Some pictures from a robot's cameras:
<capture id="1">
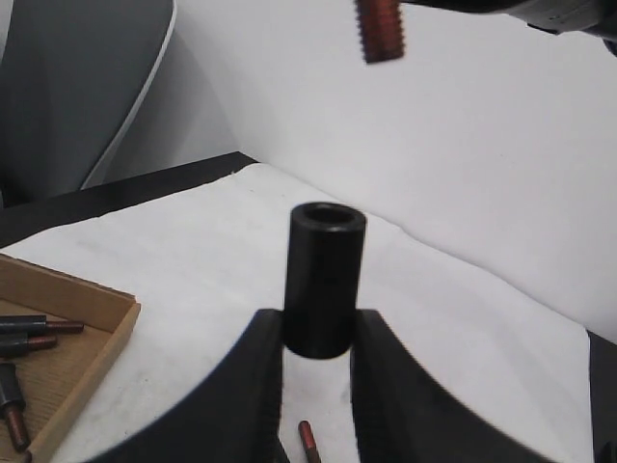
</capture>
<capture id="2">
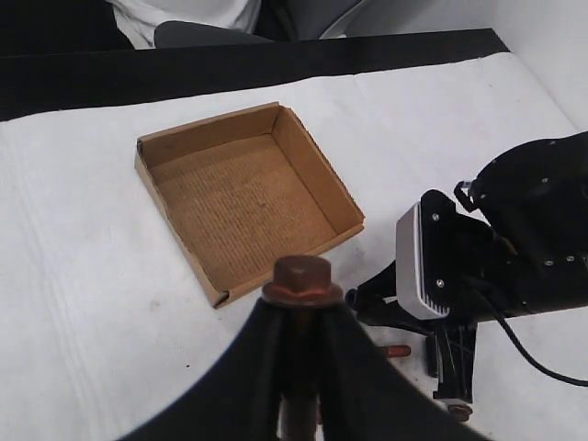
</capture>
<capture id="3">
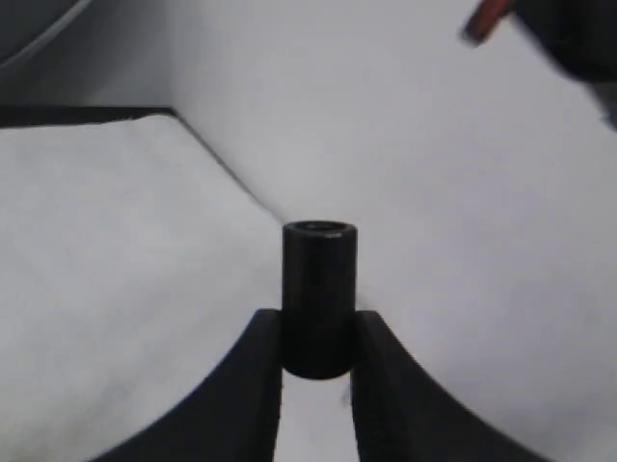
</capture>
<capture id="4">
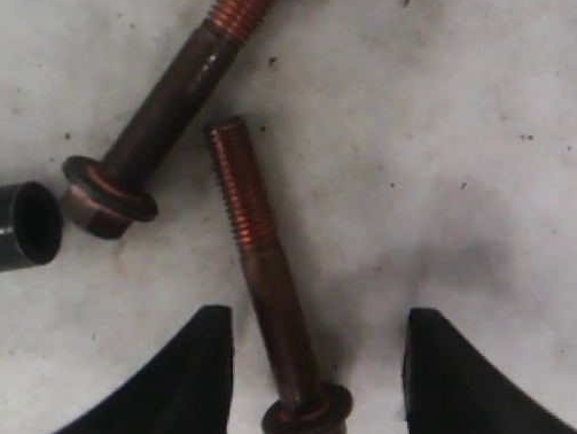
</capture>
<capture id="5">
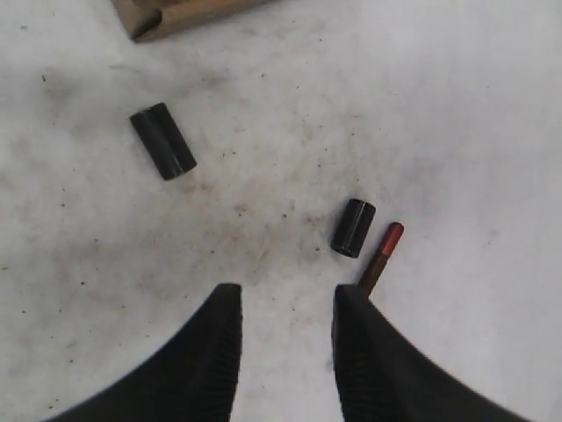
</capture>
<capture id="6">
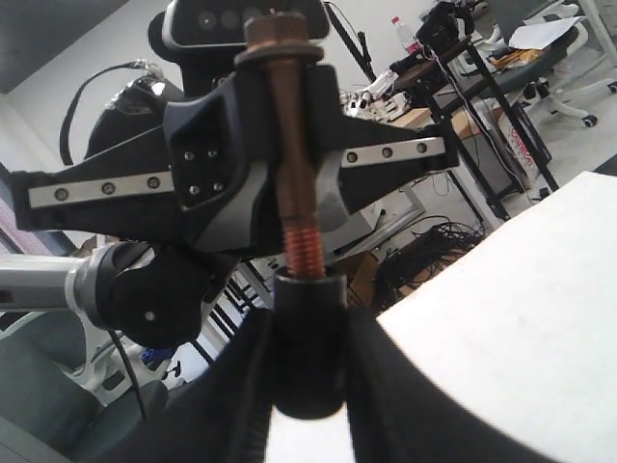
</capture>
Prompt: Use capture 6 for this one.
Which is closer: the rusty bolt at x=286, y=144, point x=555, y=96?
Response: the rusty bolt at x=286, y=144

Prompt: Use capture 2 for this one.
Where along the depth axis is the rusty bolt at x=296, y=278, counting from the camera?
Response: 4.3 inches

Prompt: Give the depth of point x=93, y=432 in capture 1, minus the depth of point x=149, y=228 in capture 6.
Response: 6.6 inches

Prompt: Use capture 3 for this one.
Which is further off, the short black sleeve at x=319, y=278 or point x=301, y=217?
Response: point x=301, y=217

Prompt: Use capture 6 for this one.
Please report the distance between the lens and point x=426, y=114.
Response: 68.4 inches

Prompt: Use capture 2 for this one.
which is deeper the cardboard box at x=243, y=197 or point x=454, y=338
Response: the cardboard box at x=243, y=197

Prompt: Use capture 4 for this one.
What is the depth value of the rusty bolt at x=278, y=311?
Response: 4.8 inches

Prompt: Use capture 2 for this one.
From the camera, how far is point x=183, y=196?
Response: 16.0 inches

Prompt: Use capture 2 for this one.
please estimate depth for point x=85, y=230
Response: 14.3 inches

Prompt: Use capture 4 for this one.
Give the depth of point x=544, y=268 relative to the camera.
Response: 4.8 inches

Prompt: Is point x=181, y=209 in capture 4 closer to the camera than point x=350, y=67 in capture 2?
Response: yes

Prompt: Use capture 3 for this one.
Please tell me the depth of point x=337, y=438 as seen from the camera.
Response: 20.0 inches

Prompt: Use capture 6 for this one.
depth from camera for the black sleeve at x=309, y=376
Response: 4.1 inches

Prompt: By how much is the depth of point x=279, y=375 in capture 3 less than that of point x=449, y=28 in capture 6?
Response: 69.4 inches

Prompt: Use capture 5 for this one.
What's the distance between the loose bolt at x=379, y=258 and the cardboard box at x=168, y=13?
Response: 7.5 inches

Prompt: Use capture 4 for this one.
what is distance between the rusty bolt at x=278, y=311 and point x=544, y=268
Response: 2.3 inches

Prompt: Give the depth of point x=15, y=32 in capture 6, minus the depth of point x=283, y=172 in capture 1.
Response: 124.0 inches

